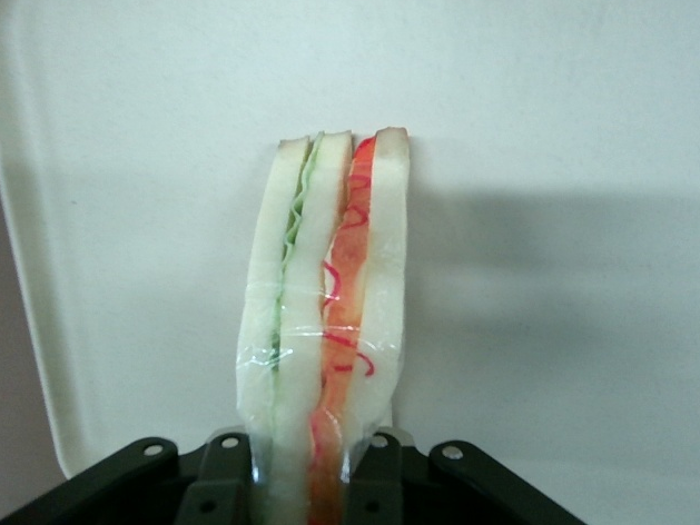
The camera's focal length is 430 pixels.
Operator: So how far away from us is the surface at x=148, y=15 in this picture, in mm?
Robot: 169 mm
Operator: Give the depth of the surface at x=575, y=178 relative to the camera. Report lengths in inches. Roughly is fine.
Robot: 7 in
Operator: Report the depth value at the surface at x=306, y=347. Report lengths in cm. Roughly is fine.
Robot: 12 cm
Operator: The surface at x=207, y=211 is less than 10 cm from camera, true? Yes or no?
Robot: No
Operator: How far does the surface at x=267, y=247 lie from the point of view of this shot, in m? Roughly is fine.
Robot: 0.14 m
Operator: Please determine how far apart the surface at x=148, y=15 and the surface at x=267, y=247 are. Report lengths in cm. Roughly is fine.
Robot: 11 cm
